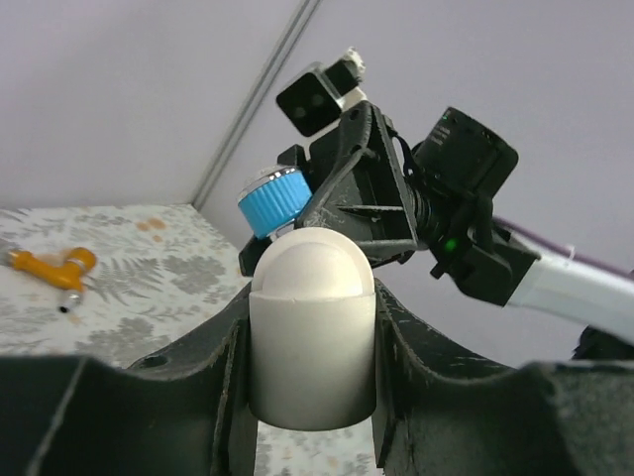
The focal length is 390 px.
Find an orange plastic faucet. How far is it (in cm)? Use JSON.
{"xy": [64, 277], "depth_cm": 52.7}
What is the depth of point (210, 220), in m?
0.99
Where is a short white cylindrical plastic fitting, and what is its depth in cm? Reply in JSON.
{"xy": [311, 297], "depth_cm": 10.3}
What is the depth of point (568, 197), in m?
0.71
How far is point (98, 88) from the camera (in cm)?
59.4
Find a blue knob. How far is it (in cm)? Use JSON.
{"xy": [275, 197], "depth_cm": 18.8}
